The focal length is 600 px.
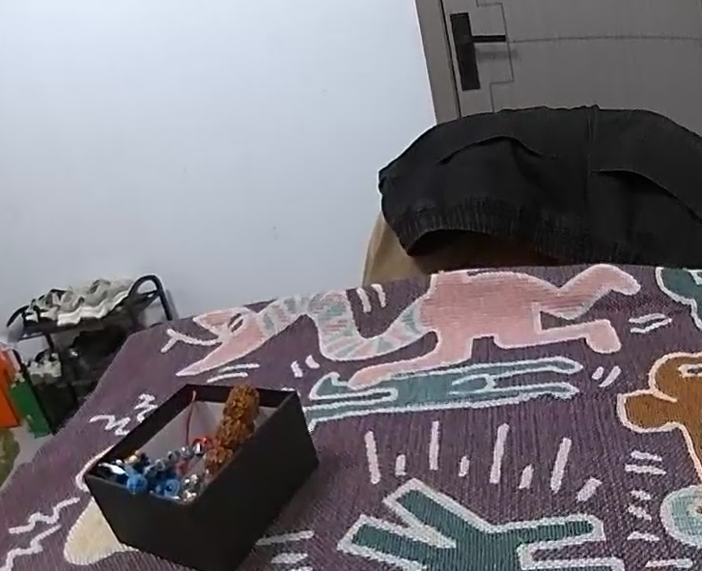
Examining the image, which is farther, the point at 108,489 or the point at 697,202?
the point at 697,202

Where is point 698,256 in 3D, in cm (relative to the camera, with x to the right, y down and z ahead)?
(40.8, -5.2, 62.5)

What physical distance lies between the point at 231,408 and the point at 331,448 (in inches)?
3.97

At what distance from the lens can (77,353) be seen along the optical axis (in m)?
1.991

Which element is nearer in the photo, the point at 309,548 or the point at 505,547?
the point at 505,547

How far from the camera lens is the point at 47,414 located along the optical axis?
6.983 ft

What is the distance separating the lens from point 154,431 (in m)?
0.402

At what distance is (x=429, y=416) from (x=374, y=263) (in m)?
0.409

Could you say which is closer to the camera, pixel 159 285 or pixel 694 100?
pixel 694 100

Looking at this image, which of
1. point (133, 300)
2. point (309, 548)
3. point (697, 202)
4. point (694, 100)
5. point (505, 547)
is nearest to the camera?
point (505, 547)

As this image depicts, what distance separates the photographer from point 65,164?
1954mm

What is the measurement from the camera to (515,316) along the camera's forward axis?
543 mm

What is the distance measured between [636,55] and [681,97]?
0.618 ft

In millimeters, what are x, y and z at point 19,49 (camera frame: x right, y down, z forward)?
(-1193, -917, 1811)

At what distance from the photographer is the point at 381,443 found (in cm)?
40.8

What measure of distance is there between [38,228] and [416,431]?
2.099 metres

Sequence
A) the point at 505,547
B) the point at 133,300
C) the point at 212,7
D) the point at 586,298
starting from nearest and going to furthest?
the point at 505,547 < the point at 586,298 < the point at 212,7 < the point at 133,300

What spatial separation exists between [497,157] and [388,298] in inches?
11.44

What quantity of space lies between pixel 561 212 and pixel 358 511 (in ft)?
1.724

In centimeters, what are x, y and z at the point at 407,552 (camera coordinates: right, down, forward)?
(3.0, 14.7, 30.5)

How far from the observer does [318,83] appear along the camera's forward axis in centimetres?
175.6

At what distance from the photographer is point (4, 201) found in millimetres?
2040

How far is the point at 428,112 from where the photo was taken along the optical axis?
1.739 metres
